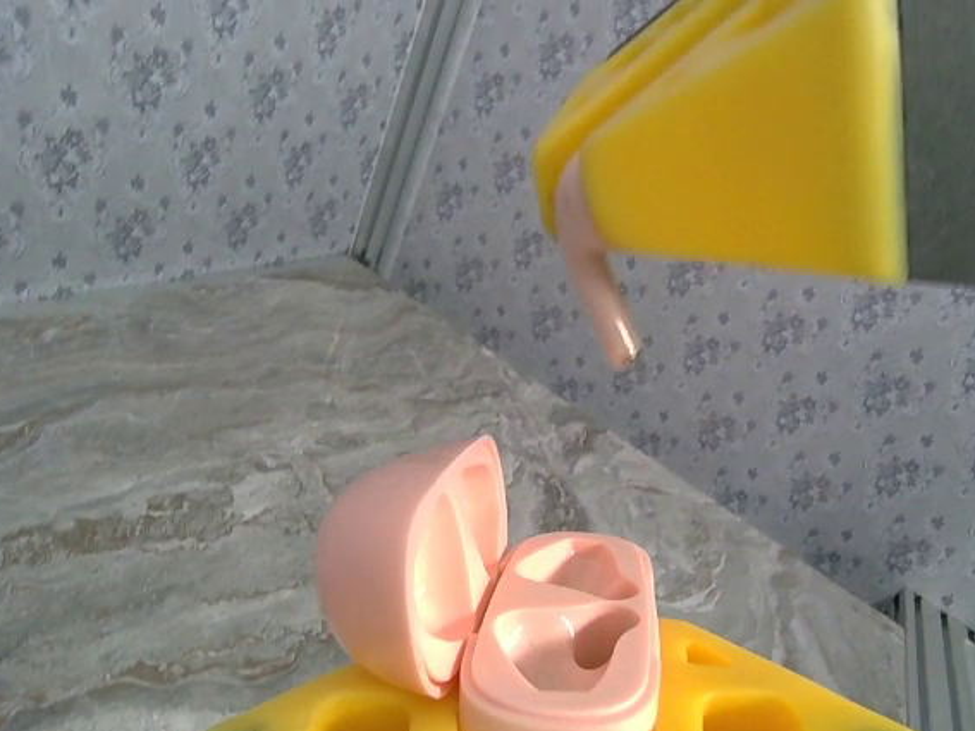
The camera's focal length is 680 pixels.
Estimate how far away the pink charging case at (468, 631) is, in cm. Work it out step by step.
Real size ≈ 3.5 cm
Endpoints: (332, 631), (657, 631)
Apparent size = 657 - 332 = 325 px
Depth = focal length × real size / apparent size = 680 × 3.5 / 325 = 7.3 cm
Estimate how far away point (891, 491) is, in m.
0.68
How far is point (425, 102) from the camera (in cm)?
76.3
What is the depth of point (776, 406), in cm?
71.0
